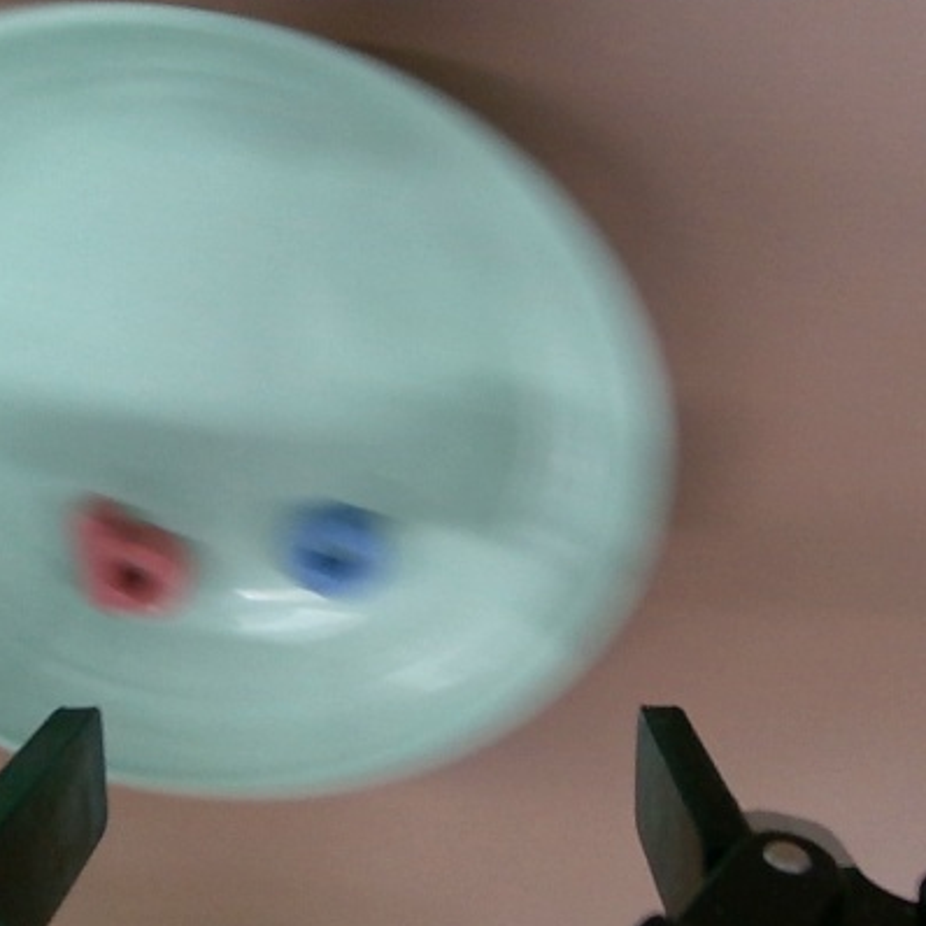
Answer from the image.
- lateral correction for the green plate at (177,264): left
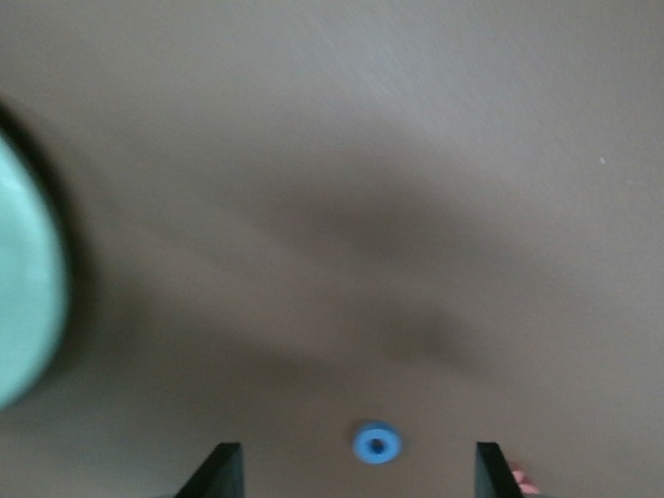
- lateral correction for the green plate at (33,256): left
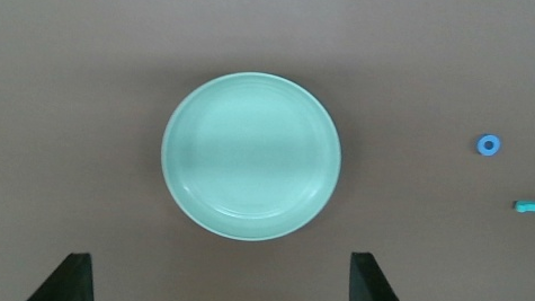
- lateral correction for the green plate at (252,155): right
